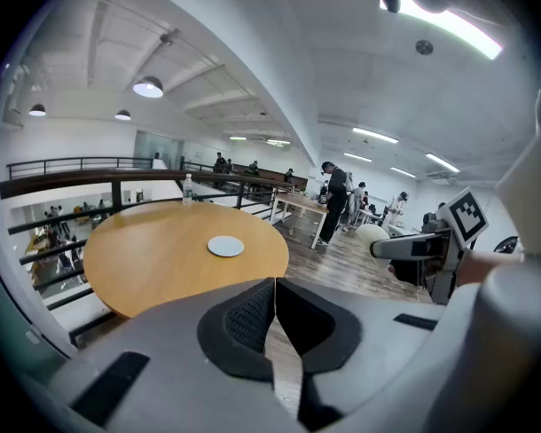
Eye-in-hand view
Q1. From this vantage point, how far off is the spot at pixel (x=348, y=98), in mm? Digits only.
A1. 2499

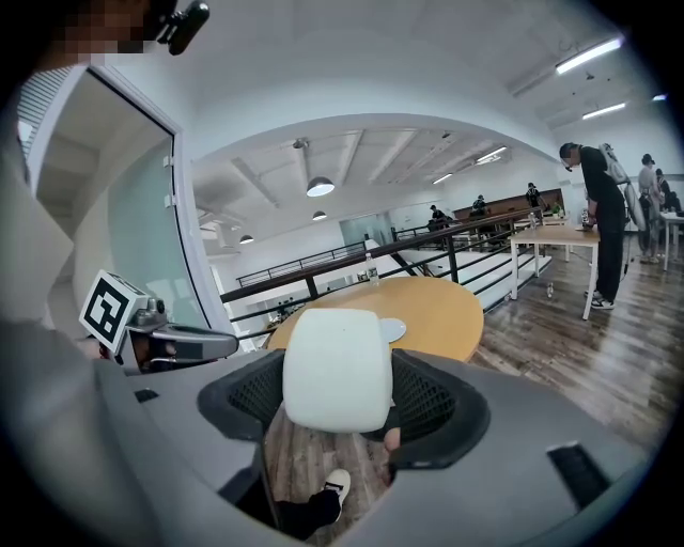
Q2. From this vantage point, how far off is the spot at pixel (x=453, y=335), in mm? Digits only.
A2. 425

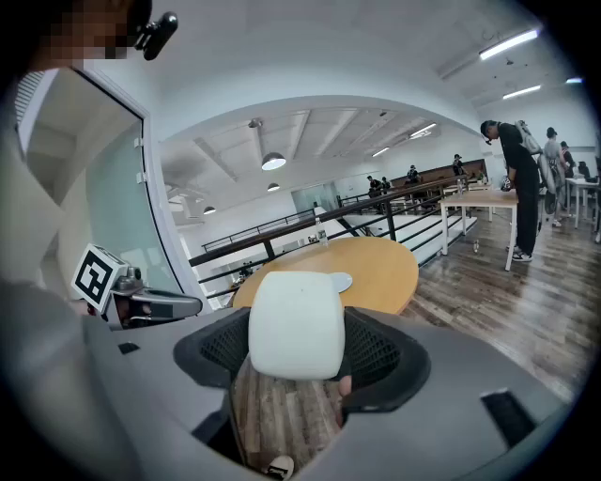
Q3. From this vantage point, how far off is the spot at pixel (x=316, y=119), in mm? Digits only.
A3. 3742

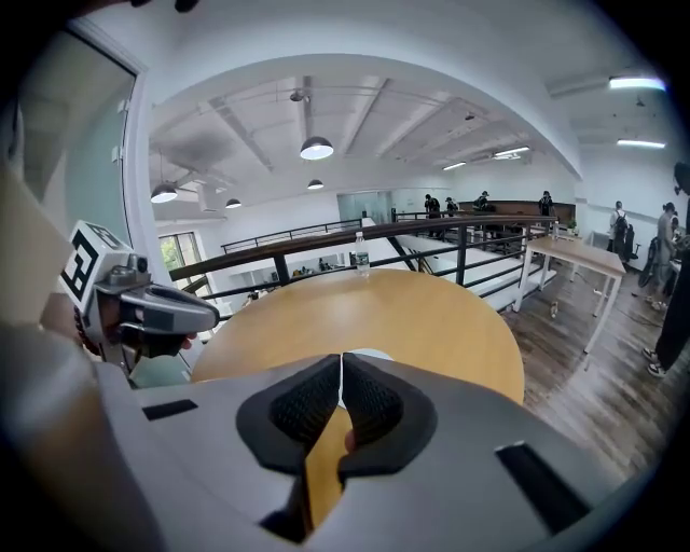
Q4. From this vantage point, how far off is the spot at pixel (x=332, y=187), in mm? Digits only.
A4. 5694

